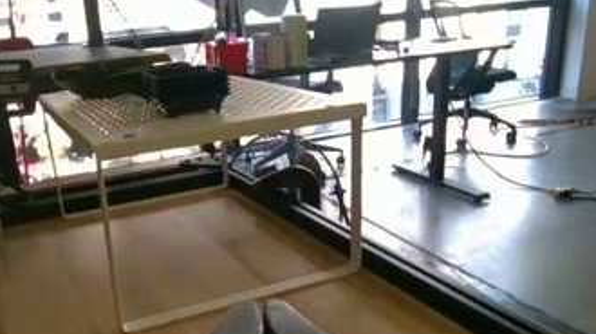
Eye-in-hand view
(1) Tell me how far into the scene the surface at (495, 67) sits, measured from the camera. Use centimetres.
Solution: About 455.9 centimetres
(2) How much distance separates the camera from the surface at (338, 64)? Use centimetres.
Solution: About 283.0 centimetres
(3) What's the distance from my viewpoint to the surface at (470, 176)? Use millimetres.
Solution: About 3706 millimetres
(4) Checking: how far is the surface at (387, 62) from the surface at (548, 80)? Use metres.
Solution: About 2.857 metres
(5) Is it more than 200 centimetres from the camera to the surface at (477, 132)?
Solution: Yes
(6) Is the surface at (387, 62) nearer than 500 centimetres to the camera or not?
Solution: Yes
